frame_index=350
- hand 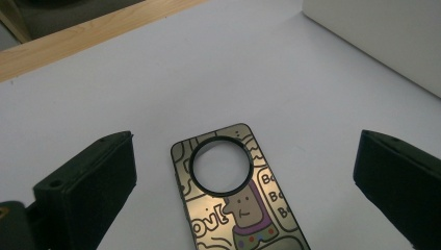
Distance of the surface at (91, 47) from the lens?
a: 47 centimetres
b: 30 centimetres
b

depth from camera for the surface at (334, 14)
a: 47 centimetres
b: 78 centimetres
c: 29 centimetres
c

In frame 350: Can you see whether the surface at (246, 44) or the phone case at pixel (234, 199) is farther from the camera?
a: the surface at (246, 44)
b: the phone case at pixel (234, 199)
a

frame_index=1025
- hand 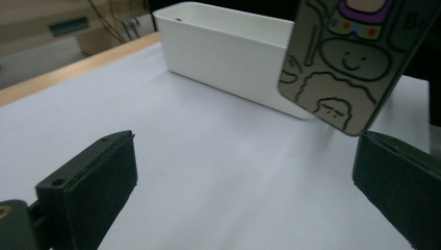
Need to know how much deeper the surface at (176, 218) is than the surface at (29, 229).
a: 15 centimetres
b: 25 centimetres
a

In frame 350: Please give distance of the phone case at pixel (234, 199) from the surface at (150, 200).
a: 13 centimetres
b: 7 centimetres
b

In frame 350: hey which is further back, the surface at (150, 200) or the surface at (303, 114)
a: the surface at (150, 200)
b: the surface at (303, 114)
b

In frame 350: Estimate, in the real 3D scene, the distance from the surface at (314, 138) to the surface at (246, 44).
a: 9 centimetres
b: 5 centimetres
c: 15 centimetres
c

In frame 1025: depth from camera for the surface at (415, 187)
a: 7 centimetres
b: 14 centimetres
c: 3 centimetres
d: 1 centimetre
a

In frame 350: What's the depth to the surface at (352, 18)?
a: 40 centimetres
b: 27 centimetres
b

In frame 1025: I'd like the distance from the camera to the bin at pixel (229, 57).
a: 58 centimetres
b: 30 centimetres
b

